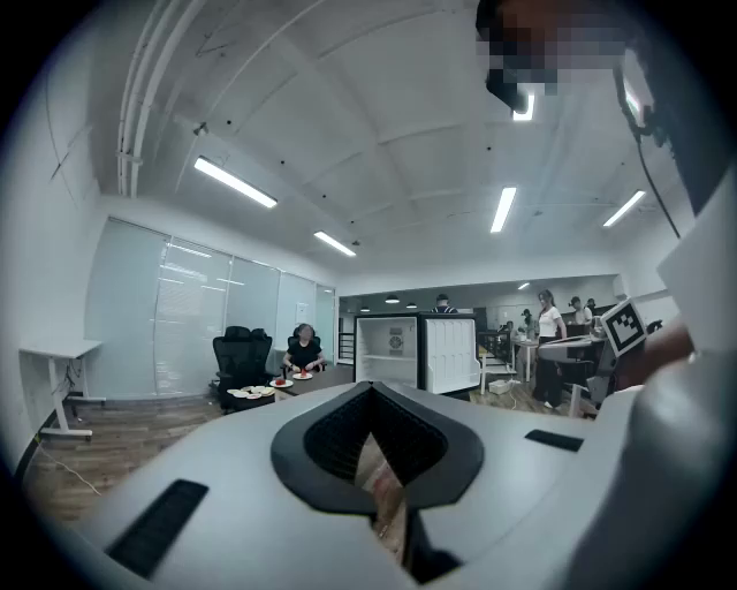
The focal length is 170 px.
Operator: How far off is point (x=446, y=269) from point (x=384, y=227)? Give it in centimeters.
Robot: 192.6 centimeters
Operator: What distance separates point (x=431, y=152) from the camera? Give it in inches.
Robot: 86.4 inches
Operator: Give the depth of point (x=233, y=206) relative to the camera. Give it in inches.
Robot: 104.4 inches
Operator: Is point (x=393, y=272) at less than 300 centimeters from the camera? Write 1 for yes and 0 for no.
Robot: 0
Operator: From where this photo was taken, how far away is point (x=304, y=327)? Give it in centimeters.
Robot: 245.2 centimeters
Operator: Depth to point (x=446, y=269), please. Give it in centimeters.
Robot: 403.9 centimeters
